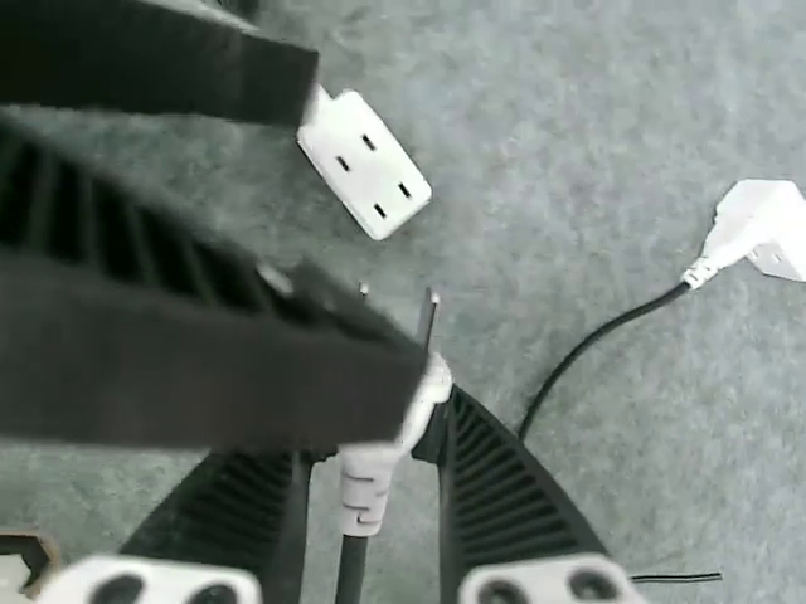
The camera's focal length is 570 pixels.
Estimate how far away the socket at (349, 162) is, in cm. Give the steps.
True size ~ 3.0 cm
Endpoints: (325, 182), (389, 132)
Apparent size = sqrt((389 - 325)**2 + (182 - 132)**2) = 81 px
Depth = focal length * true size / apparent size = 570 * 3.0 / 81 = 21.1 cm
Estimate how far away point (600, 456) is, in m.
0.29
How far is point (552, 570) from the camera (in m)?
0.08
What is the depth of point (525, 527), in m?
0.09
